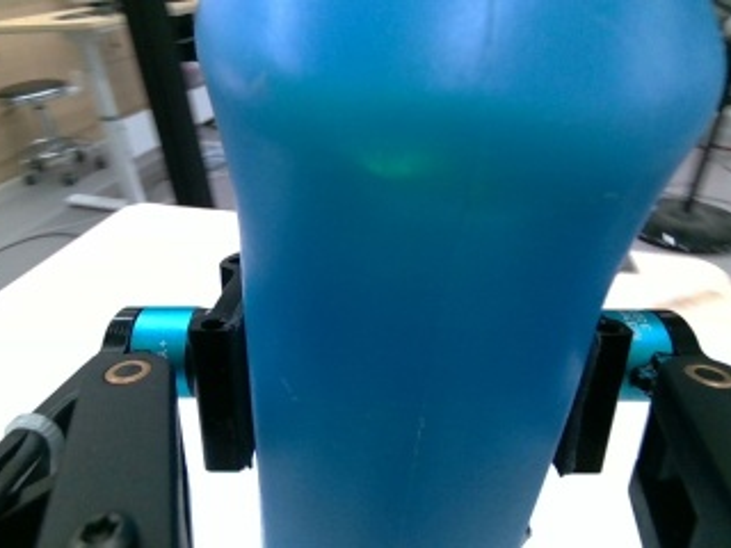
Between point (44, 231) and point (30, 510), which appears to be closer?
point (30, 510)

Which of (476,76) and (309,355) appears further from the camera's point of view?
(309,355)

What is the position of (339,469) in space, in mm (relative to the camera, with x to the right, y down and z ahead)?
(-4, 29, 75)

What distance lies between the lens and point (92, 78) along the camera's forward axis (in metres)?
1.68

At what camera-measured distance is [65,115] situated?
7.996ft

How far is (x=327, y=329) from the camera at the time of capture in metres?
0.06

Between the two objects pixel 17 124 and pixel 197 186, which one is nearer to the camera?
pixel 197 186

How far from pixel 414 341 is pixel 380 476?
26 mm

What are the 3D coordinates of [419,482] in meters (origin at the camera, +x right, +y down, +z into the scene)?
(0.008, 0.031, 0.074)

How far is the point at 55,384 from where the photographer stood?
30.2 centimetres

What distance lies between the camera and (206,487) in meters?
0.24

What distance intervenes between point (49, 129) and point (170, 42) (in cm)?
160.3

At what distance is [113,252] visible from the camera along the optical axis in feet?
1.50

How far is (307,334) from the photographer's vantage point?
64mm

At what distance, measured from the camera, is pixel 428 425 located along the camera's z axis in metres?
0.07

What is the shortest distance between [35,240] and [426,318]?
7.188 feet

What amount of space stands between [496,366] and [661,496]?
0.104 ft

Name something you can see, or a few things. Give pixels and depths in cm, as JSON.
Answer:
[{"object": "blue bottle", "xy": [453, 229], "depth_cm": 5.2}]
